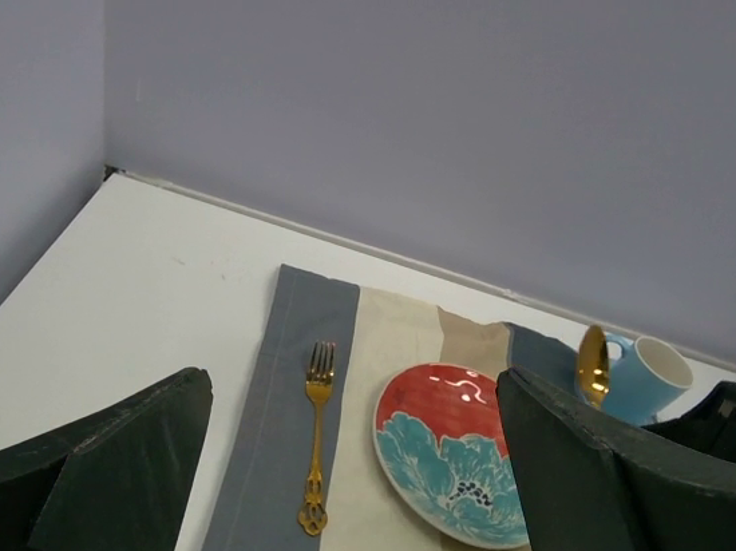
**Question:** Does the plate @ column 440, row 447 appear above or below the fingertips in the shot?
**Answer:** below

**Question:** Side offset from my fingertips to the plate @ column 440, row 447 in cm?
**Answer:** 7.6 to the right

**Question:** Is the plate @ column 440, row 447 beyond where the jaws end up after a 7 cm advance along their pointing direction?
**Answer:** yes

